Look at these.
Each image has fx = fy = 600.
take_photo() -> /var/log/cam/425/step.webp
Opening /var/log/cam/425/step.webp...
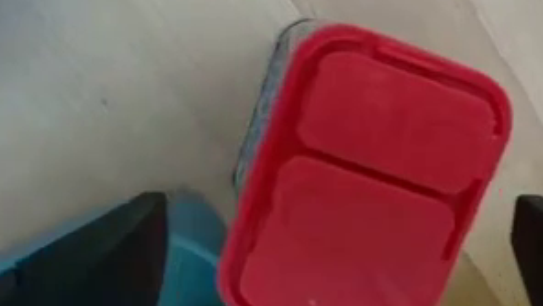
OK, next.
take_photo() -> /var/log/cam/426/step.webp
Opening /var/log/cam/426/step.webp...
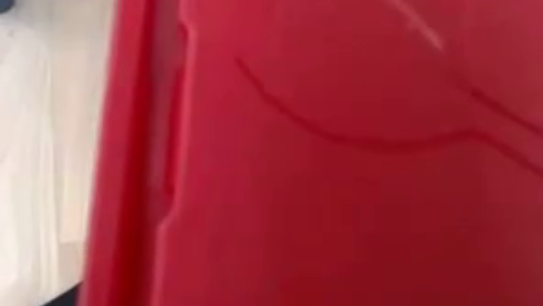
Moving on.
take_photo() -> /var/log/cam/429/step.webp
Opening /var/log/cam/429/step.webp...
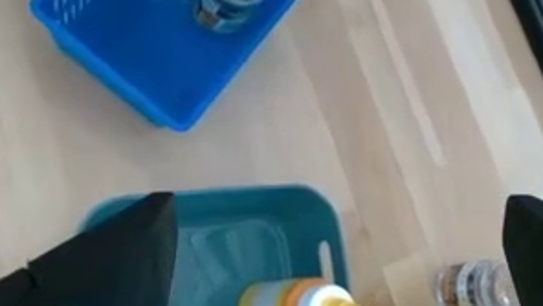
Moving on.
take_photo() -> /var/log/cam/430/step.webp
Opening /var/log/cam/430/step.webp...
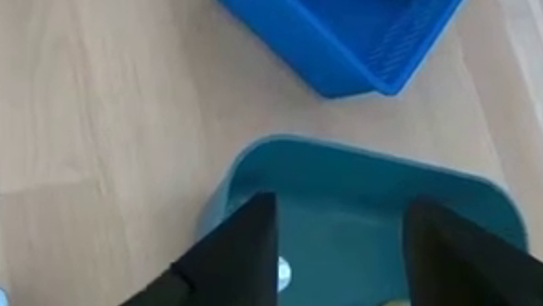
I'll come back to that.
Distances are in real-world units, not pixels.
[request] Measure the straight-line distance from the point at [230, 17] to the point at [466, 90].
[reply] 161 millimetres
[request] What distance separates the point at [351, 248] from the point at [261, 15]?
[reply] 126 millimetres
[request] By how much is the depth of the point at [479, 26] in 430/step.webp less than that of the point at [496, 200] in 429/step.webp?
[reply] 96 millimetres
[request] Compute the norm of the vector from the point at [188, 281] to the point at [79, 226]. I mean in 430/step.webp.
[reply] 198 millimetres
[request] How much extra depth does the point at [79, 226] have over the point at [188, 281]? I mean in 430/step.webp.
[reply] 185 millimetres
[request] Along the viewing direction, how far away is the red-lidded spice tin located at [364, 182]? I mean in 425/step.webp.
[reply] 121 millimetres
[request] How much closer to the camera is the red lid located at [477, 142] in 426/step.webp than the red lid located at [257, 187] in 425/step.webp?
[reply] 71 millimetres
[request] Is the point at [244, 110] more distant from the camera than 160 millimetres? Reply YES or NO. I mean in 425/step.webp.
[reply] YES
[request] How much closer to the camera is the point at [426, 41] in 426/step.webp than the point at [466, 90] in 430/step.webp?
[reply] 322 millimetres
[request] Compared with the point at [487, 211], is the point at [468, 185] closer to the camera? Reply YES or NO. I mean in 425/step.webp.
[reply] YES
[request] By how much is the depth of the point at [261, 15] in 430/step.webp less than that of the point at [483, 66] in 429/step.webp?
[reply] 229 millimetres
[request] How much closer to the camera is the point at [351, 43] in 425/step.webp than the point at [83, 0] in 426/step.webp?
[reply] 230 millimetres
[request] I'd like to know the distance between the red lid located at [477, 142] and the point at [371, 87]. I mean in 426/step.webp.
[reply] 10 millimetres
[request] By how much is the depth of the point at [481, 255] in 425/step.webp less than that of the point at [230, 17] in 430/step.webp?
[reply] 101 millimetres
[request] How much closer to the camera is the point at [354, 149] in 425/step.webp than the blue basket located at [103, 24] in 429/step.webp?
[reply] 278 millimetres
